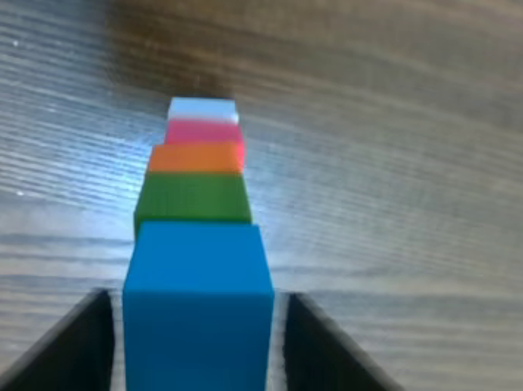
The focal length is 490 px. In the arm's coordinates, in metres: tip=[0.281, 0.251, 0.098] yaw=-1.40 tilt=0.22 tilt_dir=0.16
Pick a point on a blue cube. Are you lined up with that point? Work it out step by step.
Blue cube: pixel (197, 295)
Going straight down, the gripper lands at: (198, 315)
Gap right in the image ≈ -0.001 m
Gap up in the image ≈ 0.012 m
Image right, in the arm's axes = (cos(yaw), sin(yaw)) = (cos(-1.40), sin(-1.40)) = (0.170, -0.985)
Image up, in the arm's axes = (-sin(yaw), cos(yaw)) = (0.985, 0.170)
Move = gap right × image right + gap up × image up = -0.001 × (0.170, -0.985) + 0.012 × (0.985, 0.170) = (0.012, 0.003) m
Target = tip + move = (0.281, 0.251) + (0.012, 0.003) = (0.293, 0.254) m
Length of the move = √(0.012² + 0.003²) = 0.012 m
Lined up (within 0.02 m)? 0.012 < 0.02, so yes
